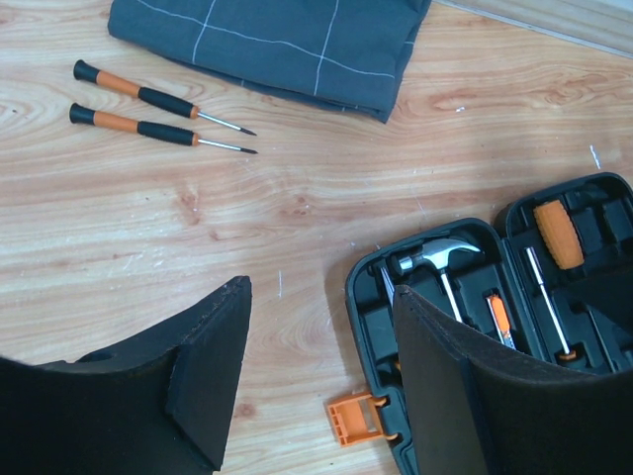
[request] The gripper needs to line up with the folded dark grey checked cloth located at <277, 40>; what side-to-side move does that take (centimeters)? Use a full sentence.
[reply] The side-to-side move that centers the gripper on the folded dark grey checked cloth located at <277, 40> is 4.1 centimetres left.
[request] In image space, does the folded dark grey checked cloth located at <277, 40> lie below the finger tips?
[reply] No.
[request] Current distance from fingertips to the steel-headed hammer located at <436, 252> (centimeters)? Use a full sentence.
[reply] From the fingertips, the distance to the steel-headed hammer located at <436, 252> comes to 19.9 centimetres.
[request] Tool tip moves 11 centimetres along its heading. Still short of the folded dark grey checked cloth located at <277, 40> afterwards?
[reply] Yes.
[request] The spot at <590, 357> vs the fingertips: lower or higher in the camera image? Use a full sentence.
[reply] The spot at <590, 357> is lower in the camera image.
